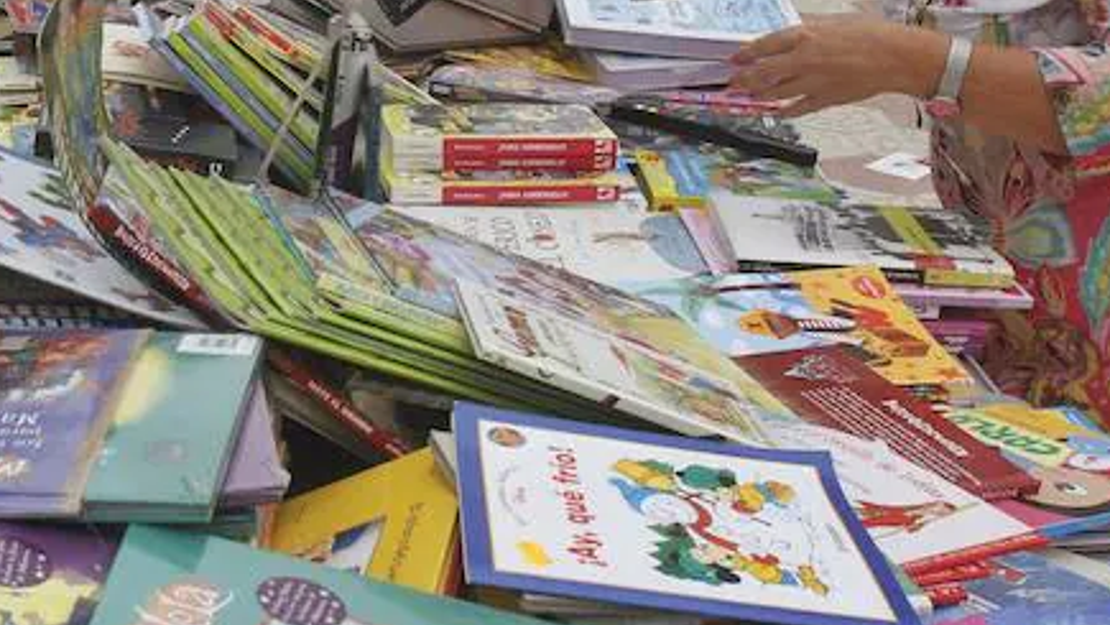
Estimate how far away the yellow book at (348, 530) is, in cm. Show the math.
Endpoints: (261, 534), (458, 533)
Physical size ≈ 16.5 cm
Size in the image = √((458 − 261)² + (534 − 533)²) = 197 px
Focal length ≈ 1630 px
Distance from the camera = focal length × physical size ÷ size in the image = 1630 × 16.5 ÷ 197 = 136.5 cm
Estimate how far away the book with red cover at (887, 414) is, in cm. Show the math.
Endpoints: (739, 360), (1035, 485)
Physical size ≈ 35.0 cm
Size in the image = √((1035 − 739)² + (485 − 360)²) = 321 px
Distance from the camera = focal length × physical size ÷ size in the image = 1630 × 35.0 ÷ 321 = 177.7 cm
